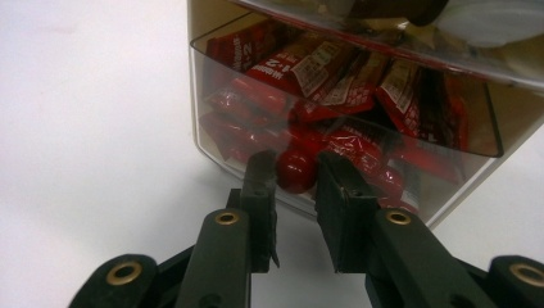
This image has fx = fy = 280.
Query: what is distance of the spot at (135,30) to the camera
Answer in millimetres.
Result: approximately 290 millimetres
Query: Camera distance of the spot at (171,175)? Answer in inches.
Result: approximately 6.5 inches
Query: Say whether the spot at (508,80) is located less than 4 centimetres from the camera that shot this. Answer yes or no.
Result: no
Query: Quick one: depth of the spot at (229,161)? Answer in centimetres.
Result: approximately 14.1 centimetres
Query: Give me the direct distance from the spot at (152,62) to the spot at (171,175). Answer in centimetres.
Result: approximately 13.7 centimetres
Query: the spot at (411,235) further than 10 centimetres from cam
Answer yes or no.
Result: no
